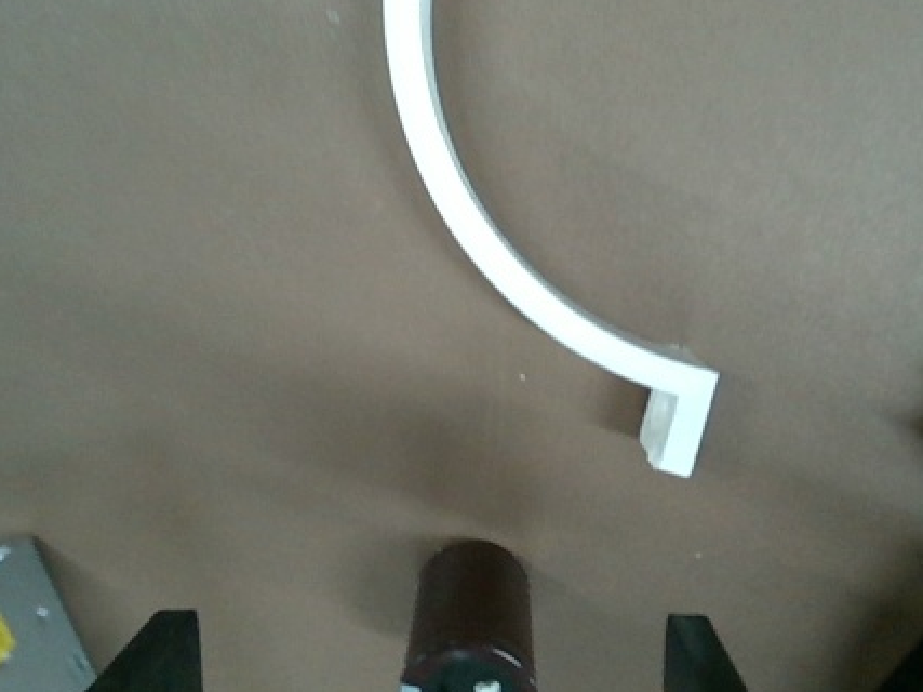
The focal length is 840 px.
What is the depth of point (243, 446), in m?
0.212
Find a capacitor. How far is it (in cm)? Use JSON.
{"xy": [474, 656], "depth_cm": 17.6}
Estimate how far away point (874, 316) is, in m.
0.199
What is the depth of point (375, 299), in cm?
20.1
